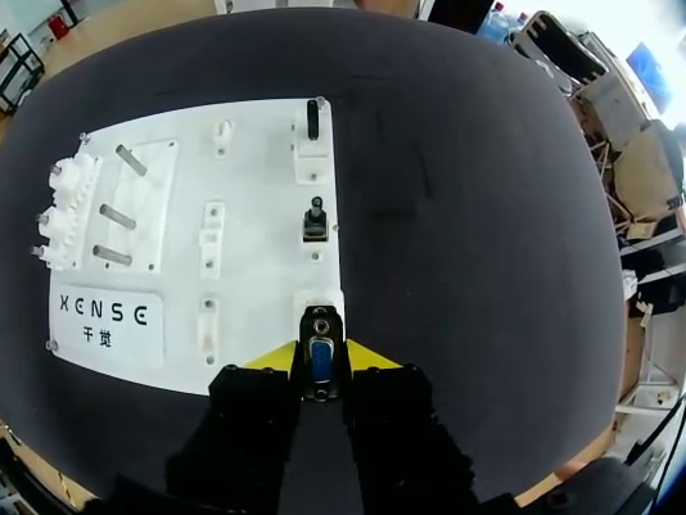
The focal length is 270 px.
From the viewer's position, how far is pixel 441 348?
201 millimetres

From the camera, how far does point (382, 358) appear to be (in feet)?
0.307

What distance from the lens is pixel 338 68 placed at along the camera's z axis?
0.801 ft

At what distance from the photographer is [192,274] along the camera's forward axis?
0.181 metres

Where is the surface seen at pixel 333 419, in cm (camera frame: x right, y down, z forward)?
(-0.6, 12.2, 17.9)

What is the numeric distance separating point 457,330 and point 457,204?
110mm

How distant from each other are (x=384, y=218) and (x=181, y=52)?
1.100ft

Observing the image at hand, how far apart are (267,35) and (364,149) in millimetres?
215

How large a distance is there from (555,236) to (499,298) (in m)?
0.119

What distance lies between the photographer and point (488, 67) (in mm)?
286

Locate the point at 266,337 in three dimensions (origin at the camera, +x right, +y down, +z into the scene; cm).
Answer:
(-5.3, 5.7, 18.1)

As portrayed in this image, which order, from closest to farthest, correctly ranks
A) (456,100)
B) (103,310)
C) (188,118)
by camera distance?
1. (103,310)
2. (188,118)
3. (456,100)

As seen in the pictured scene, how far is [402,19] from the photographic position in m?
0.285

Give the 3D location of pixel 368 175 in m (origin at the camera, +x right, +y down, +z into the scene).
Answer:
(0.021, -0.069, 0.221)

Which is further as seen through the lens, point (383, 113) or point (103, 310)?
point (383, 113)

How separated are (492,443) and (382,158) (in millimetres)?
295

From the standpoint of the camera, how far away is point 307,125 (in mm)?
174

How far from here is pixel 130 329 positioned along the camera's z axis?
0.534 ft

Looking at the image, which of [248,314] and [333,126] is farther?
[333,126]

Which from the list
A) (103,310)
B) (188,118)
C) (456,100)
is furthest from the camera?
(456,100)

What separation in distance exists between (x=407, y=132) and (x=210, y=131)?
0.606ft

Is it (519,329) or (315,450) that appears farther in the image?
(519,329)

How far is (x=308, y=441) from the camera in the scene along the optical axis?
0.173m
